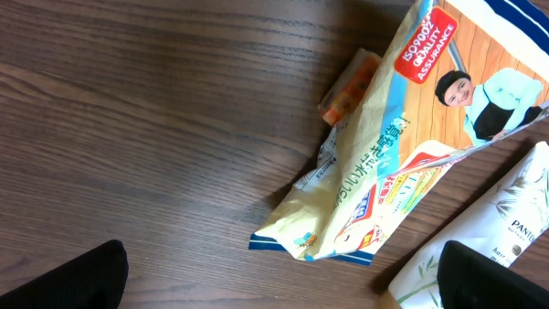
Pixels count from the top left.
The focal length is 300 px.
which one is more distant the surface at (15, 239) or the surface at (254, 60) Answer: surface at (15, 239)
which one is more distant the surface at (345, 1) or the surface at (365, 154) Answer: surface at (345, 1)
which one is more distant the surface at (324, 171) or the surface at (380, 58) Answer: surface at (324, 171)
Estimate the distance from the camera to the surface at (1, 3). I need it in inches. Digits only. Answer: 7.2
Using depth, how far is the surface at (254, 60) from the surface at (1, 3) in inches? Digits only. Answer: 6.3
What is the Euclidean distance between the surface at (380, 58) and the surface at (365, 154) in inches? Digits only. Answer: 2.9
